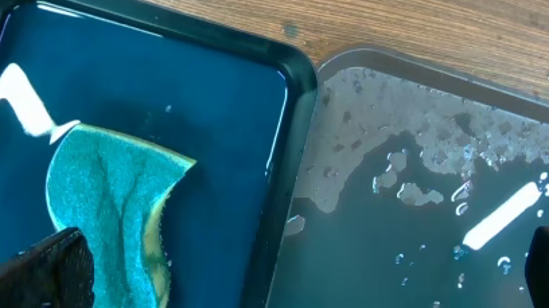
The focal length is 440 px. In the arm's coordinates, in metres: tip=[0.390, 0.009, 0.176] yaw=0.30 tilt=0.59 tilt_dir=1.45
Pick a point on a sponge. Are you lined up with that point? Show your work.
Sponge: pixel (115, 203)
Spot straight below the gripper: (228, 171)
Offset right in the picture ≈ -0.060 m
Offset up in the picture ≈ -0.013 m
Picture right, in the arm's axes = (cos(yaw), sin(yaw)) = (cos(0.30), sin(0.30)) = (0.955, 0.296)
Picture up, in the arm's axes = (-sin(yaw), cos(yaw)) = (-0.296, 0.955)
Move = offset right × picture right + offset up × picture up = -0.060 × (0.955, 0.296) + (-0.013) × (-0.296, 0.955) = (-0.053, -0.030) m
New position = tip + move = (0.390, 0.009) + (-0.053, -0.030) = (0.337, -0.021) m
Length of the move = √((-0.053)² + (-0.030)²) = 0.061 m
Lined up (within 0.02 m)? 0.061 ≥ 0.02, so no
